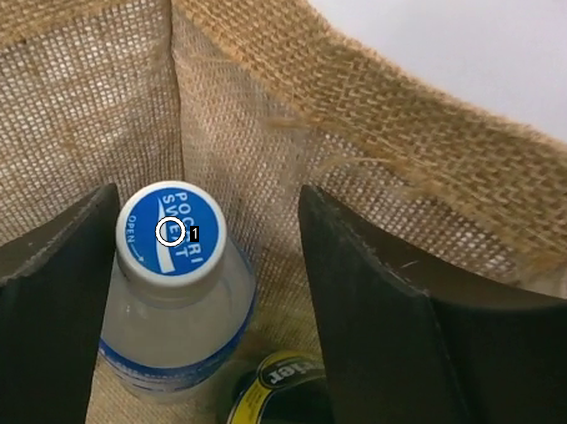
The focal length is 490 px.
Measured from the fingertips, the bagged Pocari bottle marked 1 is 1.0 in away.
